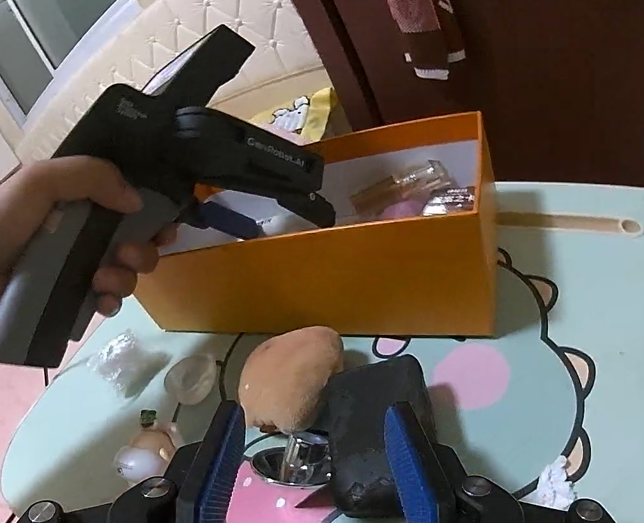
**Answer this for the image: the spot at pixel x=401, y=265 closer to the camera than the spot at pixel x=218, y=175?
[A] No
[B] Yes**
B

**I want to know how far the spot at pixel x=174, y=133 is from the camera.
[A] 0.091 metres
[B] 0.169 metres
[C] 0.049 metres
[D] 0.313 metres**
B

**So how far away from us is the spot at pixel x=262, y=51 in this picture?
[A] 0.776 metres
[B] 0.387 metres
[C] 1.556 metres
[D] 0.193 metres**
A

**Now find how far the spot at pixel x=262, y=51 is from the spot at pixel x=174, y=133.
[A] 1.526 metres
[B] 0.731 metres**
B

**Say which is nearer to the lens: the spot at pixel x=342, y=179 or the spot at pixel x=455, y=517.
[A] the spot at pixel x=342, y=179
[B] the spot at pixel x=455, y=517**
B

